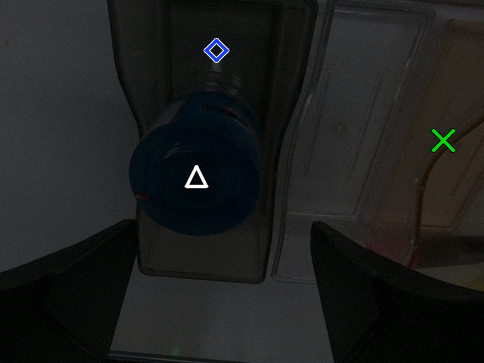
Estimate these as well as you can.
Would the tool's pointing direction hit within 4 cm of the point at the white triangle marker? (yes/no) yes
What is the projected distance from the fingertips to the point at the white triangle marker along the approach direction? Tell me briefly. 2.1 cm forward.
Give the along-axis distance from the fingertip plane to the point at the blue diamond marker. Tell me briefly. 10.2 cm along the approach axis.
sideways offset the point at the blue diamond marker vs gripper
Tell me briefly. 0.6 cm left, more or less.
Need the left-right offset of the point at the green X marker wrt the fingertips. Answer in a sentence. It comes to 14.8 cm right.
